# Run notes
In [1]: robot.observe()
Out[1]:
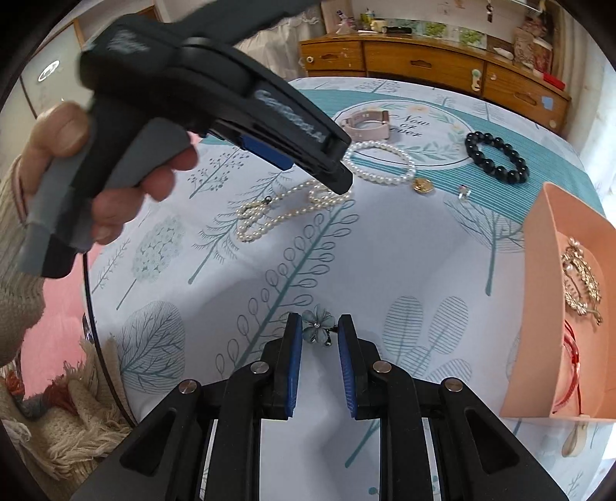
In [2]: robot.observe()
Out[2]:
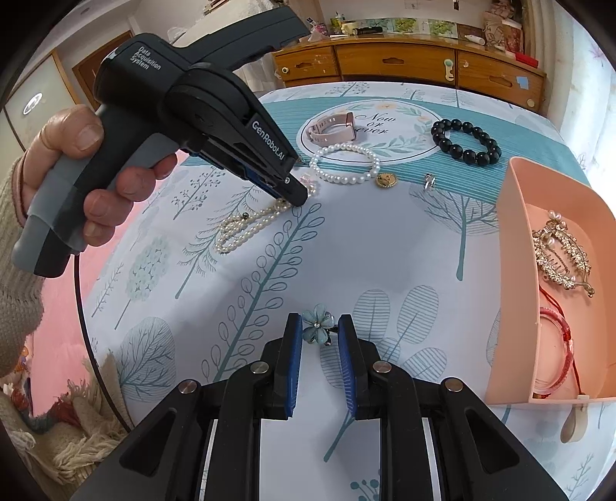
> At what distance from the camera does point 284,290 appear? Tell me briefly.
6.5 inches from the camera.
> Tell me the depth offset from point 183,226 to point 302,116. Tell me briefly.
by 3.3 inches
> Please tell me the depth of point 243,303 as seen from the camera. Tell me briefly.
Its depth is about 6.7 inches.
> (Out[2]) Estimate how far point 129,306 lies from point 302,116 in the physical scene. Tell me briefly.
Around 14.6 inches.
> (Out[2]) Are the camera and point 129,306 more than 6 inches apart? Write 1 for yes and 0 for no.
1
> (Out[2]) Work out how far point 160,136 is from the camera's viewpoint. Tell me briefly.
3.5 inches, roughly.
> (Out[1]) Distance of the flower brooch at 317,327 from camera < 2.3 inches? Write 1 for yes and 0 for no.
0
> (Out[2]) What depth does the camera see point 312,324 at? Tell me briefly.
Close to 5.1 inches.
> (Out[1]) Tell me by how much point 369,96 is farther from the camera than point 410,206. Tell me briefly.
5.7 inches farther.
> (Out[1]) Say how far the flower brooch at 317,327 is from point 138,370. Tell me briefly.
They're about 6.6 inches apart.
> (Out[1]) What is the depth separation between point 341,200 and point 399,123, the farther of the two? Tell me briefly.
Around 2.5 inches deeper.
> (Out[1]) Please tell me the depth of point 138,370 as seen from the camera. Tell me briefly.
Around 5.7 inches.
